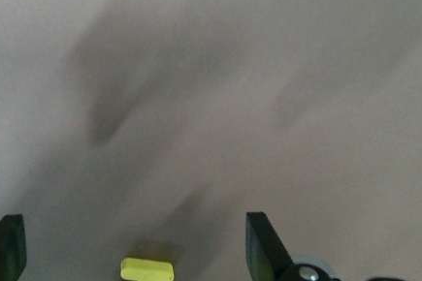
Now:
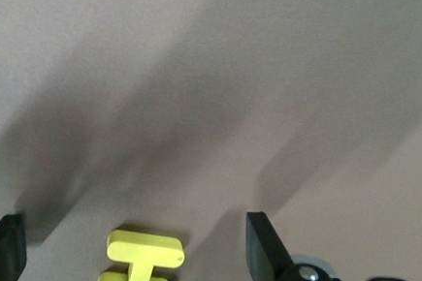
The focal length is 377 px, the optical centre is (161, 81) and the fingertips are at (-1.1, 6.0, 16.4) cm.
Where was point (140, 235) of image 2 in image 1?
[143, 261]
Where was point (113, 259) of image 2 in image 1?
[125, 278]
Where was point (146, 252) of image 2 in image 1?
[147, 274]
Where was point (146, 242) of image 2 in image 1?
[148, 267]
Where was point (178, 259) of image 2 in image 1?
[170, 278]
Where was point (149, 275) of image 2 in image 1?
out of view
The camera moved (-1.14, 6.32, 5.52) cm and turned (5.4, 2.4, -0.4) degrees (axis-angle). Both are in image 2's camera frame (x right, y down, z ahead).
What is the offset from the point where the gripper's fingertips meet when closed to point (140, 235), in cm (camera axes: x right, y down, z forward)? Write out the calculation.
Same point in image 1: (143, 261)
Lens distortion: small
Corrected for the turn = (143, 261) rotated by (-5.4, -2.4, 0.4) degrees = (124, 307)
Parallax in y = 307 − 235 = 72 px
Pixels from centre = 307 − 81 = 226 px
Depth = (focal length × move down − pixels from centre × move ahead) / parallax = (377 × 6.32 − 226 × 5.52) / 72 = (2382.64 − 1247.52) / 72 = 1135.12 / 72 = 15.8 cm
Right of the camera = (x − centre x) × depth / focal length = (140 − 161) × 15.8 / 377 = -0.9 cm
Down from the camera = (y − centre y) × depth / focal length = (235 − 81) × 15.8 / 377 = 6.5 cm
Offset = (right, down, depth) − fingertips = (-0.9, 6.5, 15.8) − (-1.1, 6.0, 16.4) = (0.2, 0.5, -0.6) cm
Between the fingers? yes
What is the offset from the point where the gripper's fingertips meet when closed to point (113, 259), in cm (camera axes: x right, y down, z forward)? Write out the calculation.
Same point in image 1: (125, 278)
Lens distortion: small
Corrected for the turn = (125, 278) rotated by (-5.4, -2.4, 0.4) degrees = (105, 327)
Parallax in y = 327 − 259 = 68 px
Pixels from centre = 327 − 81 = 246 px
Depth = (focal length × move down − pixels from centre × move ahead) / parallax = (377 × 6.32 − 246 × 5.52) / 68 = (2382.64 − 1357.92) / 68 = 1024.72 / 68 = 15.1 cm
Right of the camera = (x − centre x) × depth / focal length = (113 − 161) × 15.1 / 377 = -1.9 cm
Down from the camera = (y − centre y) × depth / focal length = (259 − 81) × 15.1 / 377 = 7.1 cm
Offset = (right, down, depth) − fingertips = (-1.9, 7.1, 15.1) − (-1.1, 6.0, 16.4) = (-0.8, 1.1, -1.3) cm
Between the fingers? yes
